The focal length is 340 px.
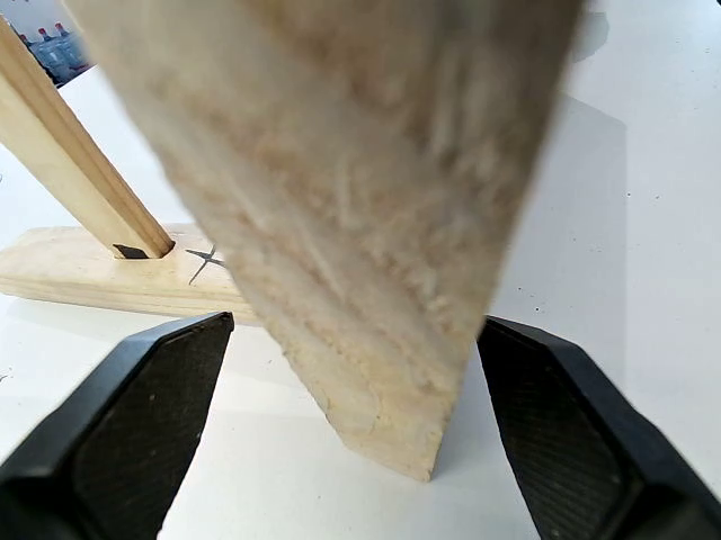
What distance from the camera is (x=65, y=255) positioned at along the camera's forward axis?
8.61 inches

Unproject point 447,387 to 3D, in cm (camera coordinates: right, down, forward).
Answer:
(1.7, 1.9, 6.8)

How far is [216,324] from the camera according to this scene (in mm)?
96

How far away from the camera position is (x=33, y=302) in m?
0.232

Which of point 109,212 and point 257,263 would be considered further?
point 109,212

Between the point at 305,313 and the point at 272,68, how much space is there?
4.1 centimetres

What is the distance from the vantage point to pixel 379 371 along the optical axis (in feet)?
0.242

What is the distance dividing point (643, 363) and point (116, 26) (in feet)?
0.622

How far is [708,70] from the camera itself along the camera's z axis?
26.9cm

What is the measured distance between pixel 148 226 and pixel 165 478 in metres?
0.162

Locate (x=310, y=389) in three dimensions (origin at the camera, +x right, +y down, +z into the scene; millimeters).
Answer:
(-14, 27, 96)

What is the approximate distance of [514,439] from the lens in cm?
8.3

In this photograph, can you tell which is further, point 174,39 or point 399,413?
point 399,413

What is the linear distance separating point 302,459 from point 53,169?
0.175 meters

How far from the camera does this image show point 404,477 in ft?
0.412

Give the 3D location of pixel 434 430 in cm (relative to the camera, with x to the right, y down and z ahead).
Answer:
(1.8, 3.3, 8.4)

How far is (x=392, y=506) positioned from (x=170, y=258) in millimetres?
173

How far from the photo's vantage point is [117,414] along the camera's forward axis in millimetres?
61

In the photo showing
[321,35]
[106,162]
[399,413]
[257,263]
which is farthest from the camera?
[106,162]

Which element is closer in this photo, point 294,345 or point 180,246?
point 294,345

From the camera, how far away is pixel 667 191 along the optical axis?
0.199m

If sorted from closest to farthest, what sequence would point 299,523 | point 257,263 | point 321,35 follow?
point 321,35 < point 257,263 < point 299,523

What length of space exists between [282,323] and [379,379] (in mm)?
25
